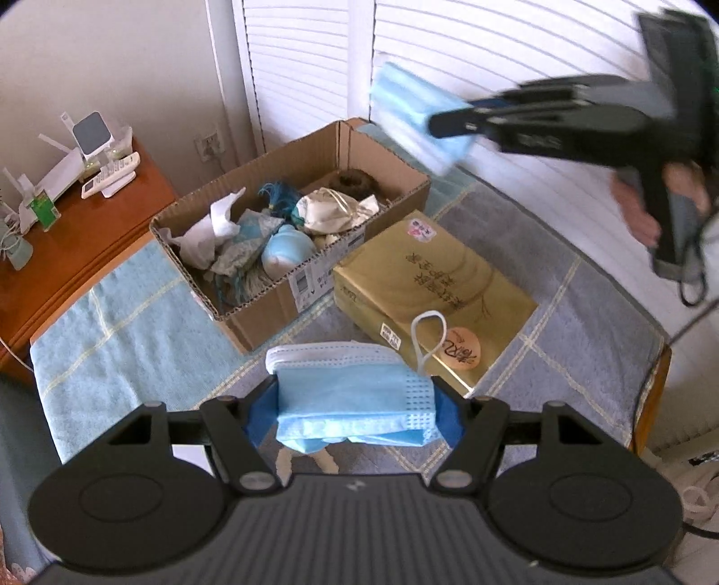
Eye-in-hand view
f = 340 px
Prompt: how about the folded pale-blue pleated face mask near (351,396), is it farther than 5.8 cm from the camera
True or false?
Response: true

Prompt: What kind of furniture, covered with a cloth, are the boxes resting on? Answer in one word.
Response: Table

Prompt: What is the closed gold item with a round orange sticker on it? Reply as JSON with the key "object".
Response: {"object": "box"}

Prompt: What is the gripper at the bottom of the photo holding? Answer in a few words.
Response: A light blue face mask

